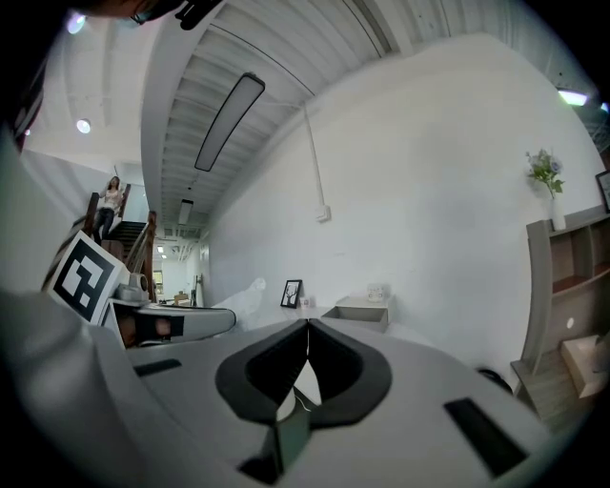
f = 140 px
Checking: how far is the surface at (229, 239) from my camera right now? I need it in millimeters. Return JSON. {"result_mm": 1987}
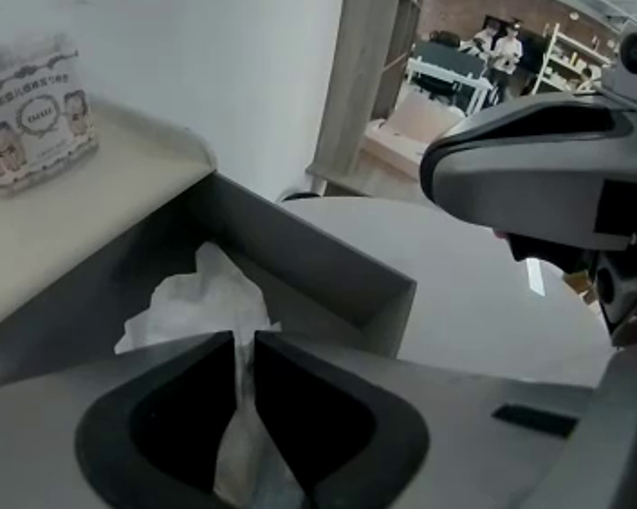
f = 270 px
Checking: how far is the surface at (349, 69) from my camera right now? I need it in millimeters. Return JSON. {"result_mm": 621}
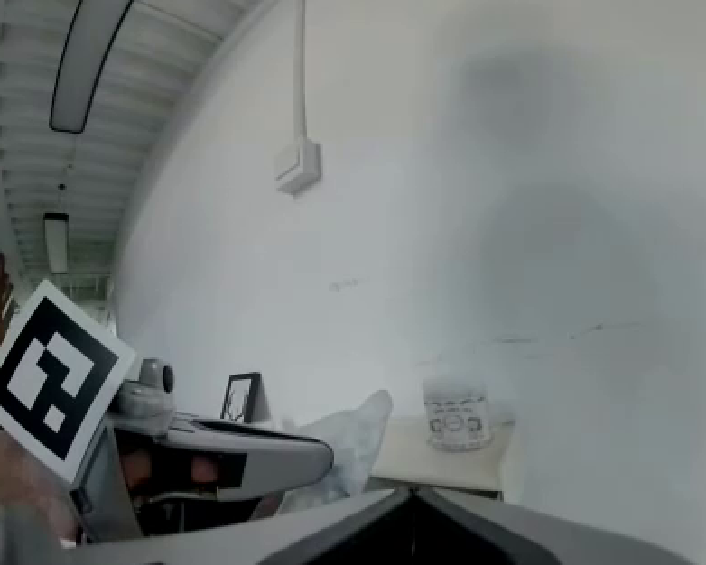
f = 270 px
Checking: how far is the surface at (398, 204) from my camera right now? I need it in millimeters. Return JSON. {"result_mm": 427}
